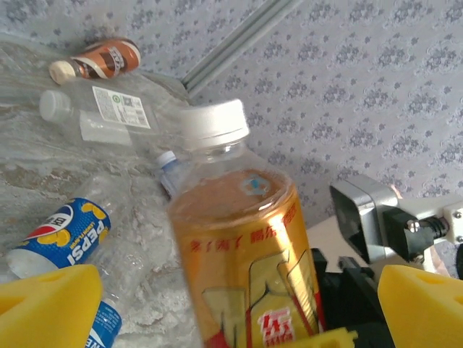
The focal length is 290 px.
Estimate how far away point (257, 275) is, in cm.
13.2
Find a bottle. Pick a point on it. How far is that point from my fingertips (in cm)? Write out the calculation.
Where the fingertips would meet: pixel (239, 281), depth ≈ 9.3 cm
Bottle: pixel (66, 238), depth ≈ 26.5 cm
Forward = object depth − fingertip depth = 26.5 − 9.3 = 17.2 cm
Right of the fingertips ≈ -15.9 cm
Down from the fingertips ≈ 2.5 cm
Straight-line distance = √(forward² + right² + down²) = √(17.2² + (-15.9)² + 2.5²) = 23.6 cm
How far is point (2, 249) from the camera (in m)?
0.273
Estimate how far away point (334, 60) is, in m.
0.629
